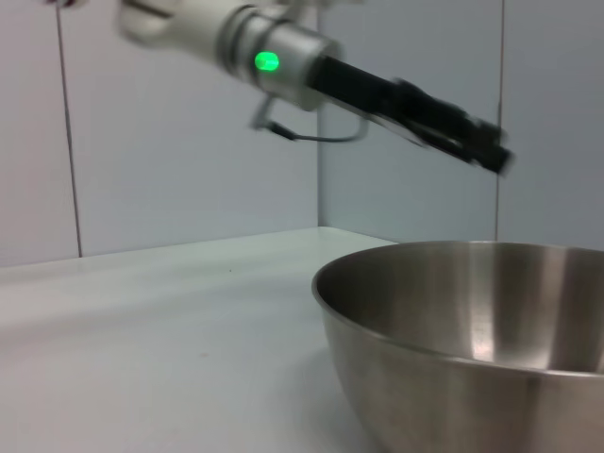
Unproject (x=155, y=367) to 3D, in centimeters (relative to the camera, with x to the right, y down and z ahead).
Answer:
(-11.4, 10.4, 42.9)

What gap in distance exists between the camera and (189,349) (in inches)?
18.22

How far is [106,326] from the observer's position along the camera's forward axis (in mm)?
524

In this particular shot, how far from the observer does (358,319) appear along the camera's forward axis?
35.0cm

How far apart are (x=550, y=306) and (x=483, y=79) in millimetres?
379

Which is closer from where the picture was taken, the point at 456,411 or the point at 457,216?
the point at 456,411

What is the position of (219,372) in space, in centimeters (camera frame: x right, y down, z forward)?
(-6.5, 10.5, 41.8)

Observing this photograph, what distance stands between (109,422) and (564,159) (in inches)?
19.78

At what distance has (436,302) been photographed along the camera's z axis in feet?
1.279

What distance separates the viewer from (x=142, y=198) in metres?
0.837

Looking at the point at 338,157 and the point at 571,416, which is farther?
the point at 338,157

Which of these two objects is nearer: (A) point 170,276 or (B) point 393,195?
(A) point 170,276

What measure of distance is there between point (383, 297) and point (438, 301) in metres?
0.043

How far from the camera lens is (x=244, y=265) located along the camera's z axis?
75.0cm

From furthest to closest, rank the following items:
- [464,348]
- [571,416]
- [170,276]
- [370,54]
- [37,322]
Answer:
[370,54] > [170,276] > [37,322] > [464,348] > [571,416]

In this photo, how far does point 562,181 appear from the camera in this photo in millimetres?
610

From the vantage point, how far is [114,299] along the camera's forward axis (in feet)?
1.988

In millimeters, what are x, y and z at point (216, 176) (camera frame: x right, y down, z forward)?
(-143, -80, 892)

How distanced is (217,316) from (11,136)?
40.3cm

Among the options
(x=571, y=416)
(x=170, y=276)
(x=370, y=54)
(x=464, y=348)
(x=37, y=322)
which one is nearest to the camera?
(x=571, y=416)

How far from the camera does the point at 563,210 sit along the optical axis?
0.615 m

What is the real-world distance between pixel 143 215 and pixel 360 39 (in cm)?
41.4

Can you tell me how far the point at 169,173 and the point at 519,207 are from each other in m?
0.491
